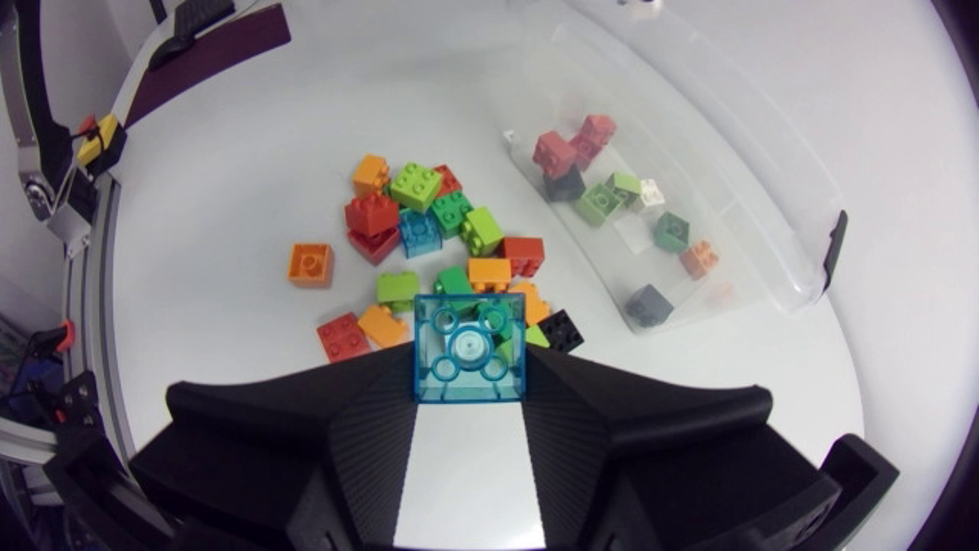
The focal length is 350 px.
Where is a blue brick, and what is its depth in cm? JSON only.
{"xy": [419, 224], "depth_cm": 28.2}
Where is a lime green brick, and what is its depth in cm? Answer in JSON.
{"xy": [416, 185], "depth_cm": 26.7}
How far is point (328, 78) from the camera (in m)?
0.387
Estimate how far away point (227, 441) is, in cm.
3.7
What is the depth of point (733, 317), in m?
0.299
